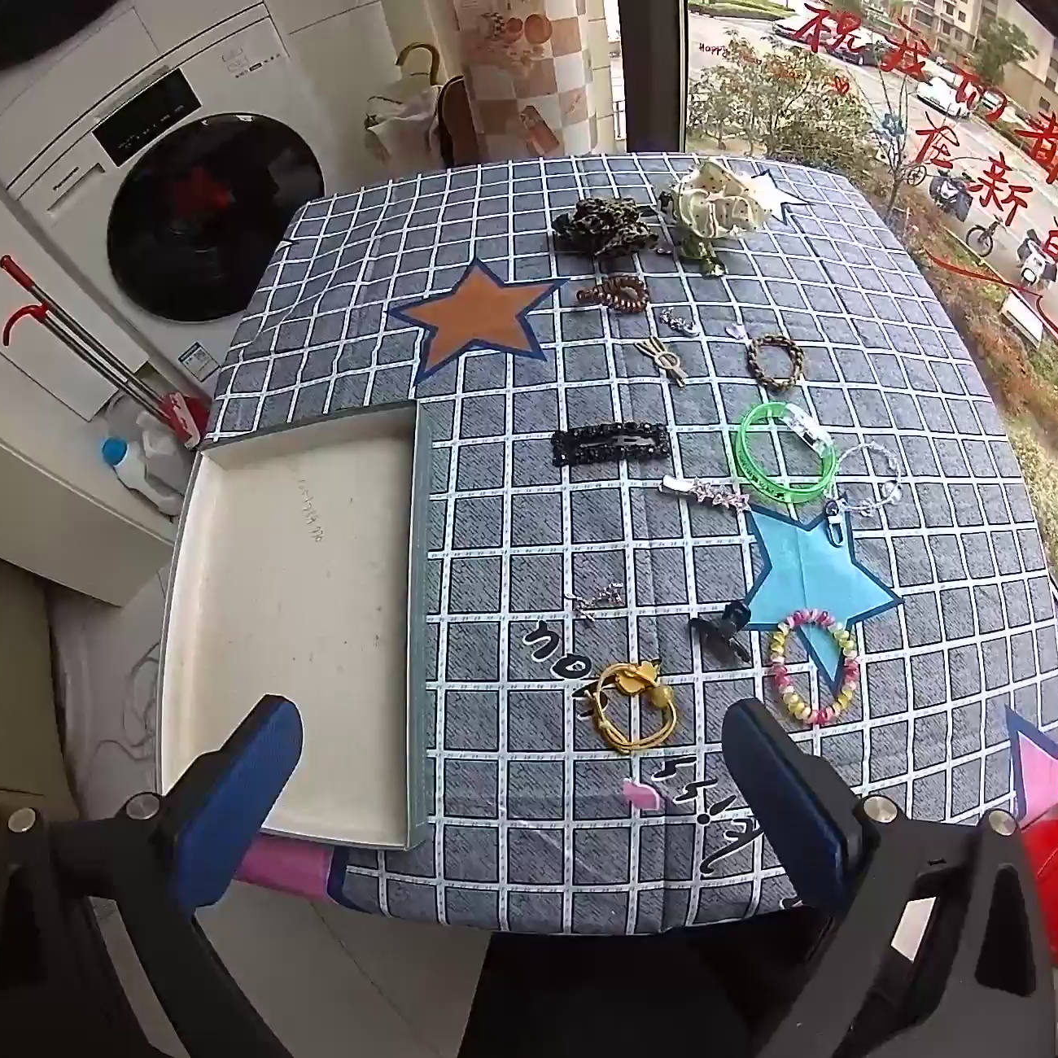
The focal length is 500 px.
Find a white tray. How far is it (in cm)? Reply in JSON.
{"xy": [302, 538], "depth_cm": 35.4}
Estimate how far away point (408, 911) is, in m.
0.260
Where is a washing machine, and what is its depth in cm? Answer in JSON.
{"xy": [171, 196], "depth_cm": 62.4}
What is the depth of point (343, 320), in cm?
42.8
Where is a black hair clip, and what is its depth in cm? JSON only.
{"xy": [605, 442], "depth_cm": 33.8}
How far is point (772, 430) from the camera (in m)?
0.327
